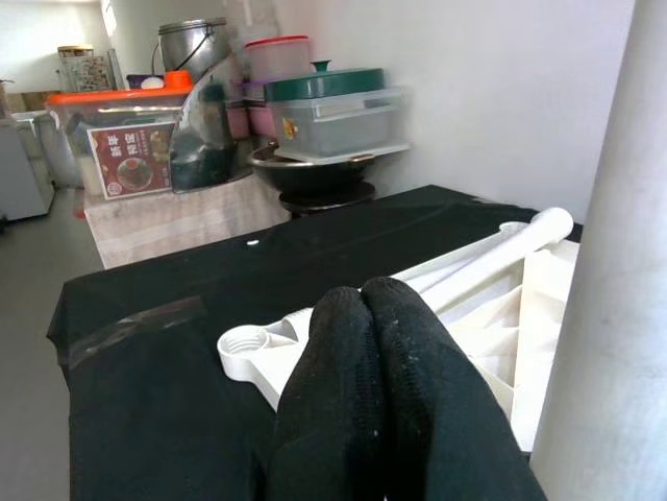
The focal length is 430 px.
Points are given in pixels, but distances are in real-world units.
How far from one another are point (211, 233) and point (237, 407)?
31.93 inches

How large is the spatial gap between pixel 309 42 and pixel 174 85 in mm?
363

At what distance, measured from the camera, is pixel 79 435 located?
40.9 cm

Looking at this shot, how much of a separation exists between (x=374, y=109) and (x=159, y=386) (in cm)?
72.4

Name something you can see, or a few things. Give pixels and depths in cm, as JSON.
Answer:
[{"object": "threaded collar", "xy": [243, 347], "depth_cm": 44.3}]

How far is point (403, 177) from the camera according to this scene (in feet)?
3.43

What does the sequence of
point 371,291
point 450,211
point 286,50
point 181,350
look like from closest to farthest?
1. point 371,291
2. point 181,350
3. point 450,211
4. point 286,50

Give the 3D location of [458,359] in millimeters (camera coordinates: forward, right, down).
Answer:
(67, 19, 17)

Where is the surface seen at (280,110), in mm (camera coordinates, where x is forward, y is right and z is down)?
(948, -128, -314)

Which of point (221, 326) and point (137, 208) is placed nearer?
point (221, 326)

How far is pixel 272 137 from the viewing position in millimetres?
1093

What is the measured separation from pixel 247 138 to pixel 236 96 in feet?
0.36

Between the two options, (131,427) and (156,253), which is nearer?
(131,427)

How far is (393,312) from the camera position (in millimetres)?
76

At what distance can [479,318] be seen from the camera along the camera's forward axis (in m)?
0.47

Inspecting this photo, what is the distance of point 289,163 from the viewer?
919mm

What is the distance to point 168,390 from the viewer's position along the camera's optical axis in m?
0.45

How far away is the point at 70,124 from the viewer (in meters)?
0.99
